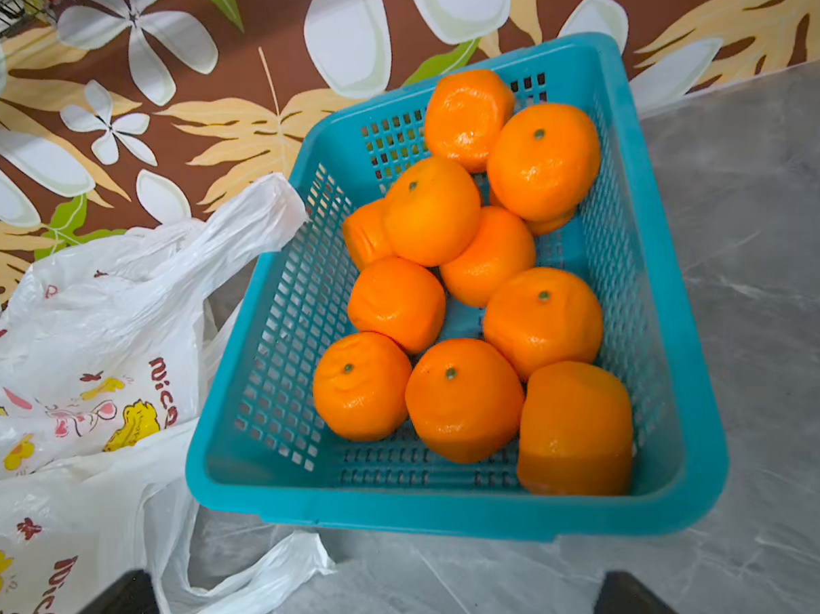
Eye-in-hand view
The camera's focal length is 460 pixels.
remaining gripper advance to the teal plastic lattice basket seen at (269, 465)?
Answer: The teal plastic lattice basket seen at (269, 465) is 0.171 metres ahead.
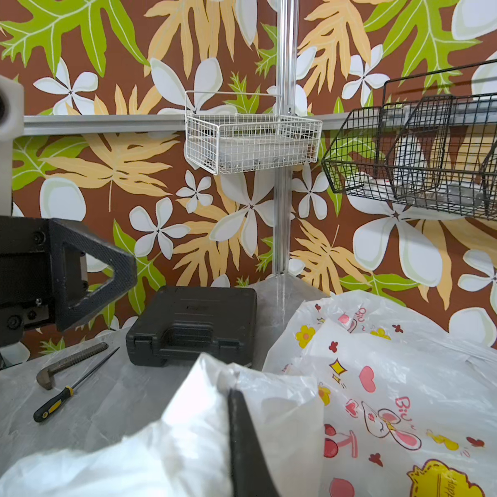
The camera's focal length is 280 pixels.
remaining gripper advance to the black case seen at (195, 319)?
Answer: The black case seen at (195, 319) is 0.356 metres ahead.
